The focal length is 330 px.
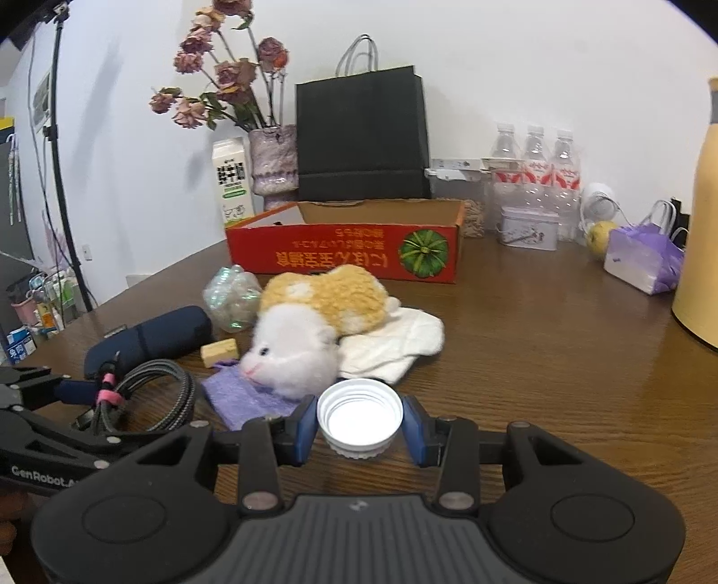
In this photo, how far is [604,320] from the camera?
0.931ft

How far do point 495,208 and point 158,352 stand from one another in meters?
0.585

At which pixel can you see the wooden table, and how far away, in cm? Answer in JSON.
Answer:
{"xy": [538, 359], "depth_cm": 24.1}

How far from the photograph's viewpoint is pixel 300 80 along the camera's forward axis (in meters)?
0.614

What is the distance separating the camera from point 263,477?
0.065 meters

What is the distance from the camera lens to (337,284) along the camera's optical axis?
251mm

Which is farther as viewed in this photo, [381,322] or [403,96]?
[403,96]

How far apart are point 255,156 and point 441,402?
0.631 meters

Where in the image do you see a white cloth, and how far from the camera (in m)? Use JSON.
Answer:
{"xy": [395, 346], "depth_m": 0.236}

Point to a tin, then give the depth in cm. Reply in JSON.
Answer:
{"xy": [529, 227], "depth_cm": 49.5}

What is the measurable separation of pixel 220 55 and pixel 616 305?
3.350ft

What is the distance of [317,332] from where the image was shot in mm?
210

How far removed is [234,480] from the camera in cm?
15.2

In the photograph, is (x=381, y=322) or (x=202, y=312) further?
(x=202, y=312)

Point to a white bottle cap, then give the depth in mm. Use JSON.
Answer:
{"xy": [359, 415], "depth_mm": 130}

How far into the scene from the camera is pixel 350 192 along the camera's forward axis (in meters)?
0.600

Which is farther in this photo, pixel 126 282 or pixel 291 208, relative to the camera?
pixel 126 282

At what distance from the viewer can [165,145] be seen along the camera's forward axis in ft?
2.647

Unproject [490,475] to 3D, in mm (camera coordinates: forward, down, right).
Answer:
(145, 75, 64)

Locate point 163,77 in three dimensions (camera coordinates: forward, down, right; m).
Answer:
(0.689, -0.774, -0.617)

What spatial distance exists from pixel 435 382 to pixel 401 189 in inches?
17.28
